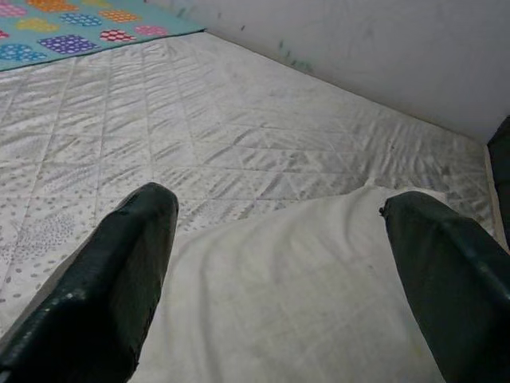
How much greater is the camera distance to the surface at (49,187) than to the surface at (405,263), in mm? 470
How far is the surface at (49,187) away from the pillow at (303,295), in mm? 481
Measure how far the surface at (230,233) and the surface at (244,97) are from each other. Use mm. 693
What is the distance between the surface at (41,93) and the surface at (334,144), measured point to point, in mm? 750
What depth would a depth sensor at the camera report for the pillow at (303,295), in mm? 315
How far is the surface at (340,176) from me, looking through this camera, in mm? 784
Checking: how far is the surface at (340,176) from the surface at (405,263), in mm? 714
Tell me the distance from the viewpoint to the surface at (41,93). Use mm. 782
